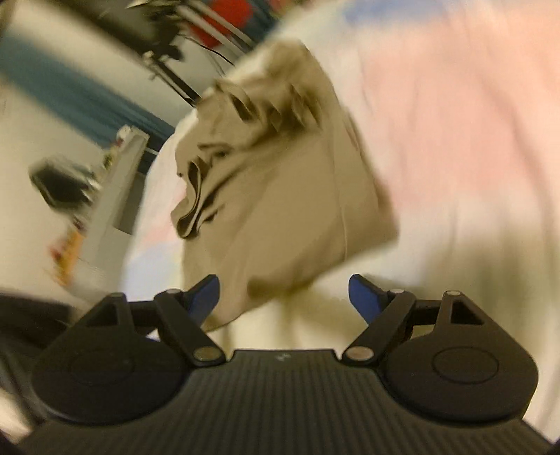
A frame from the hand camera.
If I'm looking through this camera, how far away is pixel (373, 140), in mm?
198
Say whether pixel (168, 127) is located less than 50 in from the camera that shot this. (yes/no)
no
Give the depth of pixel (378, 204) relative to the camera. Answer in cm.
17.4
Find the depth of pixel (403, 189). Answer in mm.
165
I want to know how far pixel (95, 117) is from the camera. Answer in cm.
150.9
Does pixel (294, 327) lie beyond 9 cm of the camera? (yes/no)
yes
